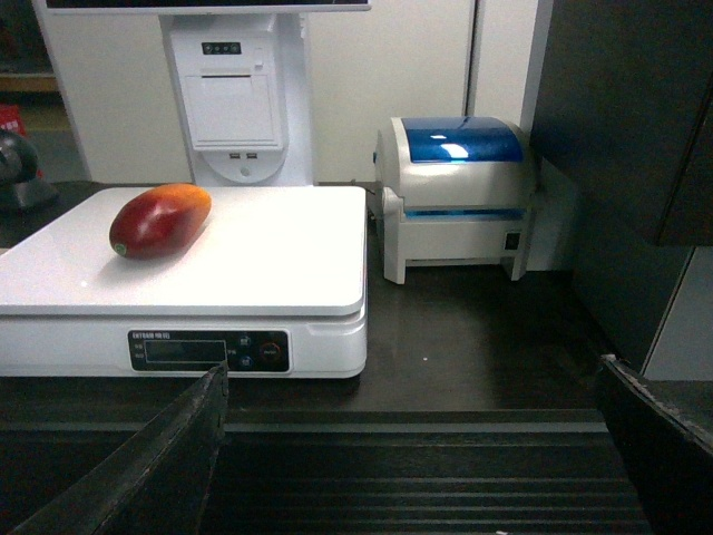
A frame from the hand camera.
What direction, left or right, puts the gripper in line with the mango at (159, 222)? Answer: left
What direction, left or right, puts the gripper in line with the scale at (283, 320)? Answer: left
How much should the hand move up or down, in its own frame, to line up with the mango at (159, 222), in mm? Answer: 84 mm down
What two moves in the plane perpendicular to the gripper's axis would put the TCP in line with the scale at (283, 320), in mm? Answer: 78 mm left; 141 mm down
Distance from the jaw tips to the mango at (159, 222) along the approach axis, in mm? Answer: 283 mm
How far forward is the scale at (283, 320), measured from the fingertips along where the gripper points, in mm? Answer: 219 mm
